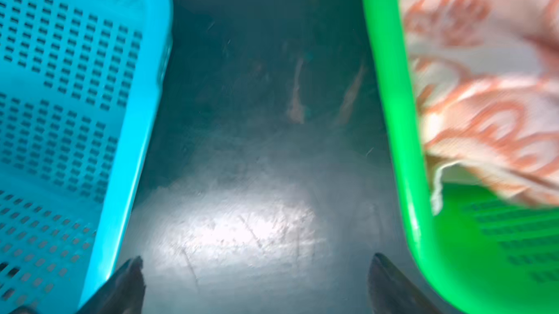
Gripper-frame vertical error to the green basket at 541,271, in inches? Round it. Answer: It's 3 inches down in the gripper's frame.
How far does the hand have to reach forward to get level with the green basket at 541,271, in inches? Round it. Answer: About 2 inches.
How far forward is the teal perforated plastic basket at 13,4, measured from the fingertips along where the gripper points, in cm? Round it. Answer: About 20 centimetres, forward only.
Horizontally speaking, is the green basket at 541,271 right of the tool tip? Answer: Yes
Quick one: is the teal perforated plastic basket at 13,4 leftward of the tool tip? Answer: Yes
